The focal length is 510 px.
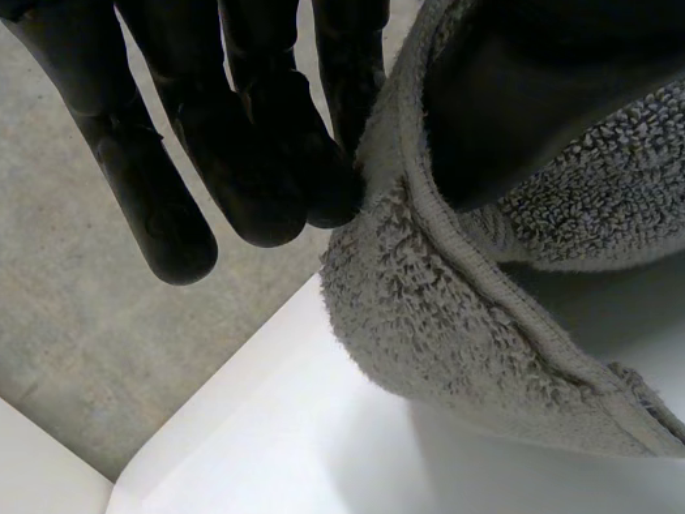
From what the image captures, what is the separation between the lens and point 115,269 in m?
0.569

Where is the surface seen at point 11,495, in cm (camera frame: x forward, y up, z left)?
(44.6, -21.6, 30.0)

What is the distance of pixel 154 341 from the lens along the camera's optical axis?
1.927ft

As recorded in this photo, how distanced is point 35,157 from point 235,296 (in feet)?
0.856

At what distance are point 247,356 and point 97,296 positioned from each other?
182 millimetres

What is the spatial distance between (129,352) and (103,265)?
0.344ft

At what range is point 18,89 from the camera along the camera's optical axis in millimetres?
527

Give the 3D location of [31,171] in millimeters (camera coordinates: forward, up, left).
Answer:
(538, 91, 331)

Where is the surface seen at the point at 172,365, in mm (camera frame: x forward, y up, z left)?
(595, -129, 200)

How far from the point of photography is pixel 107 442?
0.583m

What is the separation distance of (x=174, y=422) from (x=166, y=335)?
9.9cm

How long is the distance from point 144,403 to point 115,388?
38 millimetres

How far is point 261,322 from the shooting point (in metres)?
0.619

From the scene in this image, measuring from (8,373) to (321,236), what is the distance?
384 mm

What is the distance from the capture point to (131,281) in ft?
1.885

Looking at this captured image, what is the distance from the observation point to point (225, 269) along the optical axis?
0.602m

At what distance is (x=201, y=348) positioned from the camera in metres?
0.603

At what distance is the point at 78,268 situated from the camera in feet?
1.832
